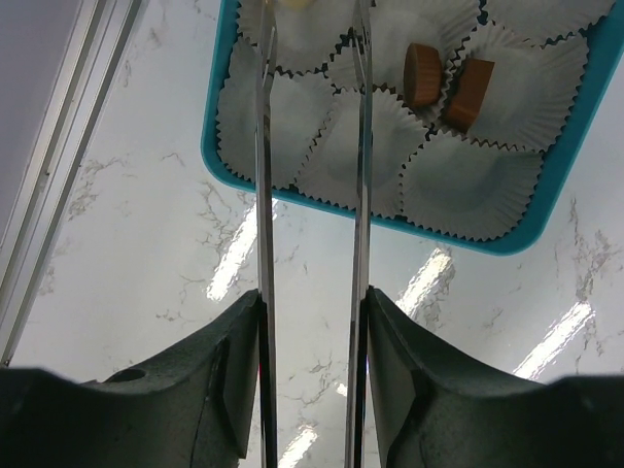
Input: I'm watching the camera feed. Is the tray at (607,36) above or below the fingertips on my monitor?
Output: above
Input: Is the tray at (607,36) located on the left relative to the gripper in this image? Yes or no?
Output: no
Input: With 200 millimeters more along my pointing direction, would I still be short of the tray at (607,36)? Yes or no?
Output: no
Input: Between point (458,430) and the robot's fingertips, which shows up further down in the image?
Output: point (458,430)
